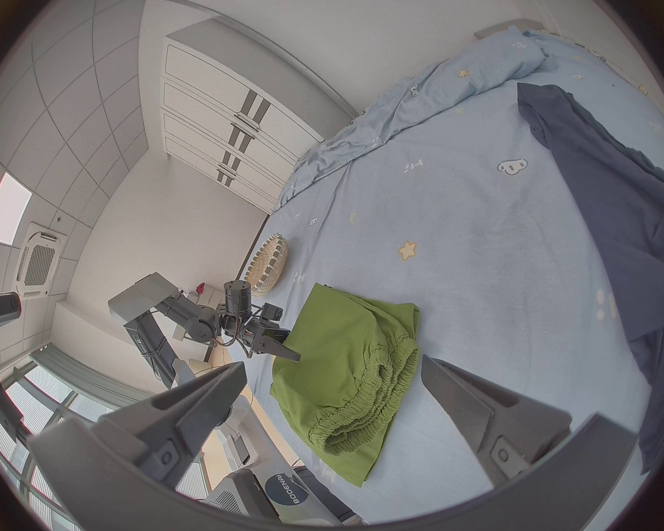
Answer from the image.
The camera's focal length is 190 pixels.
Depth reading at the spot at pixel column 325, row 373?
about 28.2 centimeters
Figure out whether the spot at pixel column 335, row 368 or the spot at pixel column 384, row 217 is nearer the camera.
the spot at pixel column 335, row 368
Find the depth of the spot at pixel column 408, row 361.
about 20.6 centimeters
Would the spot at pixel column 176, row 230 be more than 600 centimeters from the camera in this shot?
no
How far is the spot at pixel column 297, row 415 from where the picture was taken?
about 21.2 centimeters
